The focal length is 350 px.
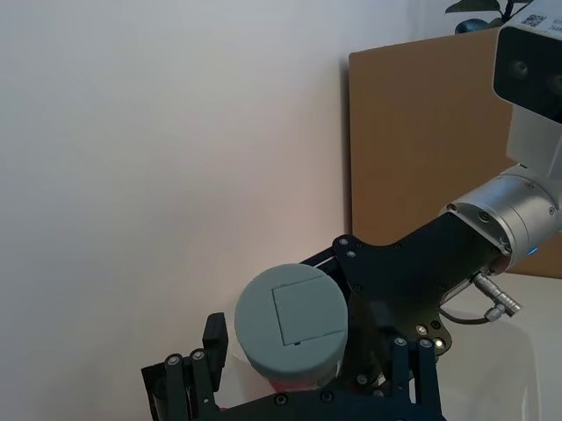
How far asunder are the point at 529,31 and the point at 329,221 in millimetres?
700

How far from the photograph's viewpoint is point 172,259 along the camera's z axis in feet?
1.375

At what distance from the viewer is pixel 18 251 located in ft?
0.908

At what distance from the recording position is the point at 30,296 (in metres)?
0.285

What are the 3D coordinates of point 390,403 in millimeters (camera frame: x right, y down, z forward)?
(40, 74, 128)

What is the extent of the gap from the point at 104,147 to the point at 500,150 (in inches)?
28.37

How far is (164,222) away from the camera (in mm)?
407

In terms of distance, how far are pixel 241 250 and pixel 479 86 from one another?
571 mm

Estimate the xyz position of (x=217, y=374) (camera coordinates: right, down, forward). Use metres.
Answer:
(-0.030, 0.077, 0.156)

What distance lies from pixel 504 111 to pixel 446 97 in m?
0.112

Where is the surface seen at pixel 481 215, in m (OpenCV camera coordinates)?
(0.136, 0.007, 0.234)

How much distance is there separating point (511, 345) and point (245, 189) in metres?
0.393

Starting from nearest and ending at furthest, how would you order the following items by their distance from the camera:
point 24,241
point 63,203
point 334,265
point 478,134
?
1. point 334,265
2. point 24,241
3. point 63,203
4. point 478,134

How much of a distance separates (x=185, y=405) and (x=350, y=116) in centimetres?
77.1

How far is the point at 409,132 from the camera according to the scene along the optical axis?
0.774 meters

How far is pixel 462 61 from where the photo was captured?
68.8cm

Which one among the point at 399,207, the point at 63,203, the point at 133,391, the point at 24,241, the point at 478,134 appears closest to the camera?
the point at 24,241

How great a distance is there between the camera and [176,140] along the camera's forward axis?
416 millimetres

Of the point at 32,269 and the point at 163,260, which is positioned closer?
the point at 32,269

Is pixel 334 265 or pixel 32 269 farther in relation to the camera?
pixel 32 269

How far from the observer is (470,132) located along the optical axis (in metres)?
0.719

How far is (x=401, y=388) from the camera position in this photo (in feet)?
0.460

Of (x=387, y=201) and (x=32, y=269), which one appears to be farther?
(x=387, y=201)
